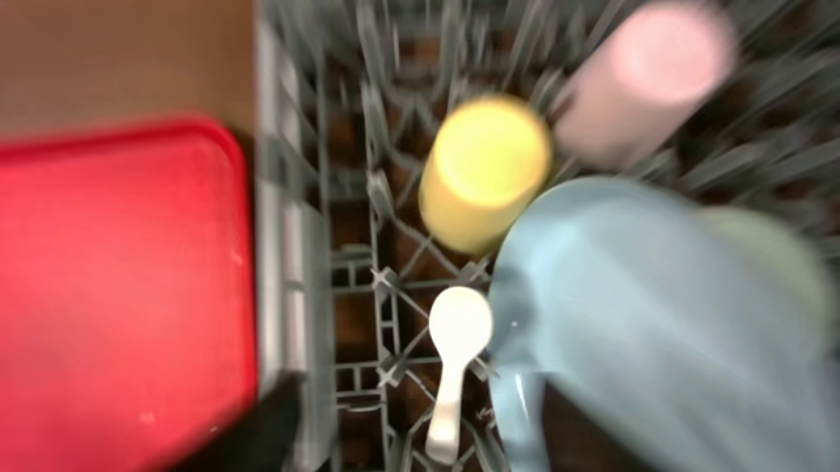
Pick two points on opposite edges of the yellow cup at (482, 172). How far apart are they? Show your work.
Actual size ≈ 5.7 cm
Edge pixels: (436, 135), (526, 207)
Apparent size = √((526 - 436)² + (207 - 135)²) = 115 px
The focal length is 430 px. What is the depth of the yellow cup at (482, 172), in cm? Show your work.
Distance from the camera = focal length × actual size / apparent size = 430 × 5.7 / 115 = 21.3 cm
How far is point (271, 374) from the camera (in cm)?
21.0
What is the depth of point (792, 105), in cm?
29.4
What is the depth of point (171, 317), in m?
0.318
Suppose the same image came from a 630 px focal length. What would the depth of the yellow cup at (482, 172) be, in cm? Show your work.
Distance from the camera = focal length × actual size / apparent size = 630 × 5.7 / 115 = 31.2 cm
